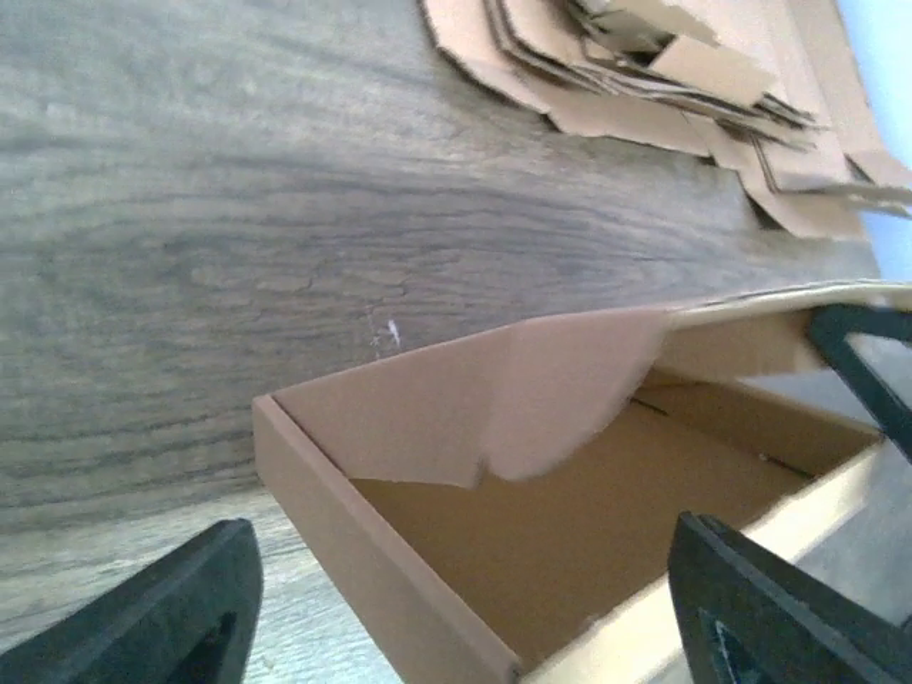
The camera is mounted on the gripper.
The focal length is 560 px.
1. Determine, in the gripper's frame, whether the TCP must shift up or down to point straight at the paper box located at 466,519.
down
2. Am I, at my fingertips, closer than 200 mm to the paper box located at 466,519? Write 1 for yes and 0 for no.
1
